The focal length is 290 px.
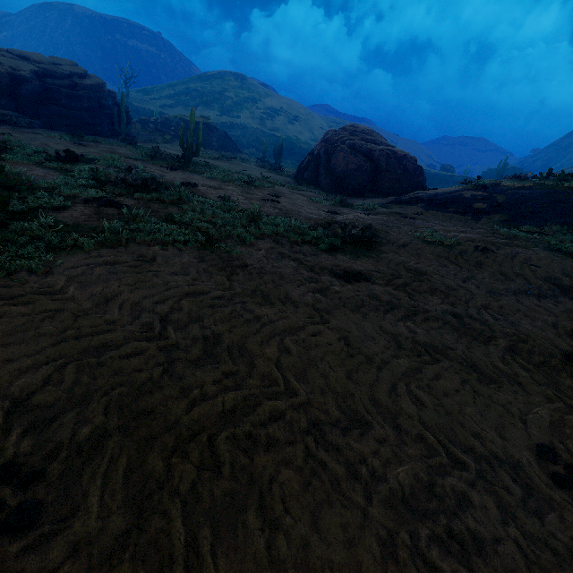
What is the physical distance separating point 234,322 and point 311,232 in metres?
4.78

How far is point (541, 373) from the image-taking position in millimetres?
3625

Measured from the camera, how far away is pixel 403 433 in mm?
2410

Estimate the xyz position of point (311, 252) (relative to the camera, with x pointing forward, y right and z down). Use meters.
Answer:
(6.44, 0.55, -0.75)

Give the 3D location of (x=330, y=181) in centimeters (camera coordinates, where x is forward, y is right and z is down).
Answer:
(1945, 301, -714)

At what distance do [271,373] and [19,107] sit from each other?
1097 inches

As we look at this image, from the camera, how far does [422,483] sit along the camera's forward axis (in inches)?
80.3

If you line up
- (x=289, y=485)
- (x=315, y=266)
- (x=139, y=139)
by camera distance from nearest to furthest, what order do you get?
(x=289, y=485), (x=315, y=266), (x=139, y=139)

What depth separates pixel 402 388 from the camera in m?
2.90

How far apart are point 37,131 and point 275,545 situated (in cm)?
2416

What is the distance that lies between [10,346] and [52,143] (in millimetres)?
15879

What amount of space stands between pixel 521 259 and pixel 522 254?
8.7 inches

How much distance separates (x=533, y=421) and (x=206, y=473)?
309 cm

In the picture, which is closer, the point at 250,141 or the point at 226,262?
the point at 226,262

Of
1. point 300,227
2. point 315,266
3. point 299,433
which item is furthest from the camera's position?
point 300,227

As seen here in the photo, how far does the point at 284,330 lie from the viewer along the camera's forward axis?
3459 millimetres

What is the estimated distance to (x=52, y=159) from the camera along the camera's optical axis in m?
10.4

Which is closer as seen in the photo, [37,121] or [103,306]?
[103,306]

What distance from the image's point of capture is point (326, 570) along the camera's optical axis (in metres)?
1.49

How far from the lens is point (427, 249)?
7688 millimetres

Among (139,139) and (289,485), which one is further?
(139,139)

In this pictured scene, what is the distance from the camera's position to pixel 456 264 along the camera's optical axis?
7.02 m

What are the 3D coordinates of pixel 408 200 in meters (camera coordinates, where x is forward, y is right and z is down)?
(13.78, 5.88, -4.11)
